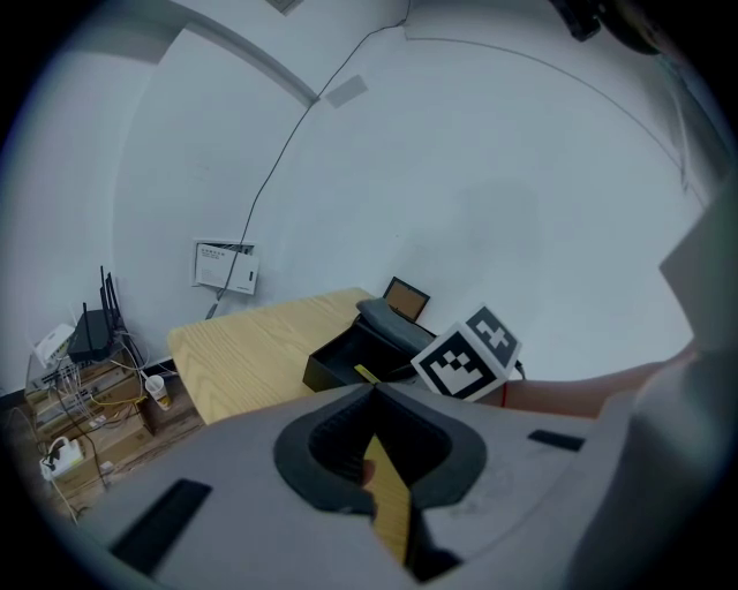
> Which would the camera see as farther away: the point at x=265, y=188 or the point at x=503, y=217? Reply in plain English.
It's the point at x=265, y=188.
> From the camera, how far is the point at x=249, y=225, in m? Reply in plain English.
It's roughly 0.704 meters from the lens.
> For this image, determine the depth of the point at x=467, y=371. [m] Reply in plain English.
I'd estimate 0.136 meters.
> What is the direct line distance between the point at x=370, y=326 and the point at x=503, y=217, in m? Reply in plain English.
The distance is about 0.544 meters.
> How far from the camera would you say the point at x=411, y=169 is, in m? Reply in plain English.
Approximately 0.540 meters.
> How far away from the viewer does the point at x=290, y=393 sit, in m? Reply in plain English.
Maybe 0.202 meters.
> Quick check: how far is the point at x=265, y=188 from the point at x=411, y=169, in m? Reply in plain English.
About 0.647 meters, straight-line.
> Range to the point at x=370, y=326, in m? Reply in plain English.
Its depth is about 0.309 meters.
